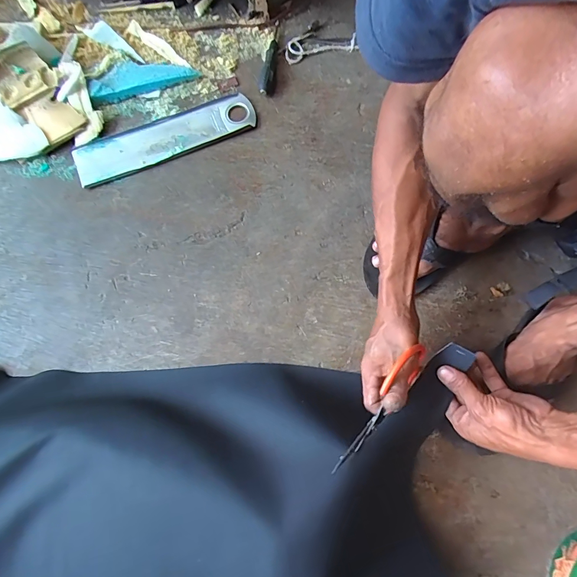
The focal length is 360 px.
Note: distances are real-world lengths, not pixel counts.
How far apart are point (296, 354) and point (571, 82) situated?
440 mm

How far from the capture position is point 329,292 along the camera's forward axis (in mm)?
558

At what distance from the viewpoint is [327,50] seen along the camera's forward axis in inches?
25.21

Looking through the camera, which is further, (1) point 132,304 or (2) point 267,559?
(1) point 132,304

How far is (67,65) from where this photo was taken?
0.592 meters

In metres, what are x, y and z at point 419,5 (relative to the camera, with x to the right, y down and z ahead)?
(0.080, -0.174, 0.220)

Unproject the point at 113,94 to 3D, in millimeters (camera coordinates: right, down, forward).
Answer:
(-292, -324, 601)

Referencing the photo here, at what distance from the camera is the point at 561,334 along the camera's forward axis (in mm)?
462

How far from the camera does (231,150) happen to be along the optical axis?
60.3cm

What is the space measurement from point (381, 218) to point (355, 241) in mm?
141

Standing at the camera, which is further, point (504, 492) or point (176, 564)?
point (504, 492)

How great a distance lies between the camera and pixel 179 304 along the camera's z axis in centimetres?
55.7

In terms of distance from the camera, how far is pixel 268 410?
47.2cm

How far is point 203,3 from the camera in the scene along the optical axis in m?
0.642

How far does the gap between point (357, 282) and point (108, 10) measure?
2.222 ft

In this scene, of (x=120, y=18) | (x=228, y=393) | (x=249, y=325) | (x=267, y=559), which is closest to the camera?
(x=267, y=559)

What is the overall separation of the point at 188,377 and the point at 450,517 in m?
0.408

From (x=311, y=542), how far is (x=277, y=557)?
0.037 m

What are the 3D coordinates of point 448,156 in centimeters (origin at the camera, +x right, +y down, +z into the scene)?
(9.4, -7.8, 21.2)

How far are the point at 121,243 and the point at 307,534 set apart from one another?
47.4 cm

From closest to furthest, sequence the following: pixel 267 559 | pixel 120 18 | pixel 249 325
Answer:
pixel 267 559, pixel 249 325, pixel 120 18

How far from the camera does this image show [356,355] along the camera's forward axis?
539 mm

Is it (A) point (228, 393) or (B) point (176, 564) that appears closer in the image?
(B) point (176, 564)
